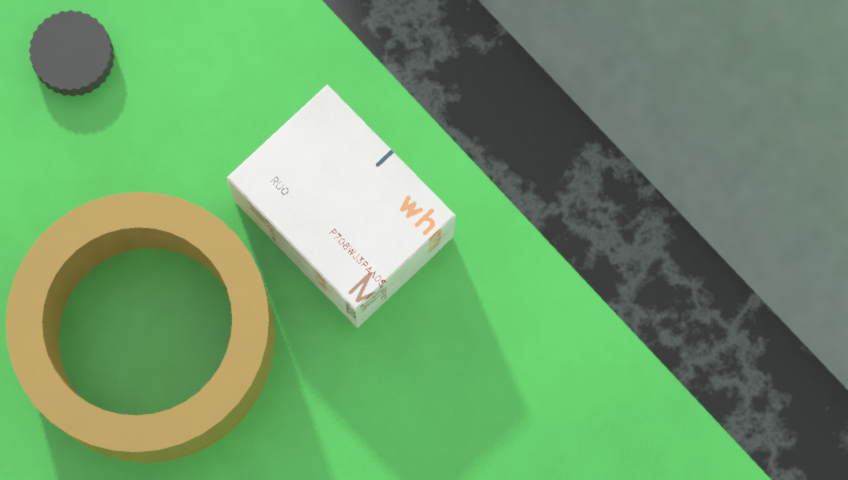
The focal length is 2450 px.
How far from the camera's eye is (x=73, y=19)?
103.9 centimetres

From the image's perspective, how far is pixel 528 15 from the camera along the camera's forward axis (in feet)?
6.346

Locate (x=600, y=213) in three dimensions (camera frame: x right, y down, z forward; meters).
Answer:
(0.144, -0.022, 2.005)

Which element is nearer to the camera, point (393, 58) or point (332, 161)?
point (332, 161)

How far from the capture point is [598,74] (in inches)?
74.42

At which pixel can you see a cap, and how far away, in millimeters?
[71, 53], 1037 millimeters

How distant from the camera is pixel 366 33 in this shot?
2030mm

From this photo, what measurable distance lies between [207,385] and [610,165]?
3.511 feet

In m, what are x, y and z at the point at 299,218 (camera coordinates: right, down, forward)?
(-0.050, -0.009, 0.986)

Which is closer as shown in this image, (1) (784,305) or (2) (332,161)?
(2) (332,161)

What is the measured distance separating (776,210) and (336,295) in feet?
2.686

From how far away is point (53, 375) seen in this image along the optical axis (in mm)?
976

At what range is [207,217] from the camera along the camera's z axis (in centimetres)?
98.8

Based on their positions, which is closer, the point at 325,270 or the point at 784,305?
the point at 325,270

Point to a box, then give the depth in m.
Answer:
[342, 206], 0.987 m

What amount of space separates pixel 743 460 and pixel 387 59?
1047 millimetres

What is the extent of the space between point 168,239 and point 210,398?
0.073 m

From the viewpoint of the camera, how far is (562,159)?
201.3 centimetres

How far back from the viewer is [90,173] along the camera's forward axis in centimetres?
104.0
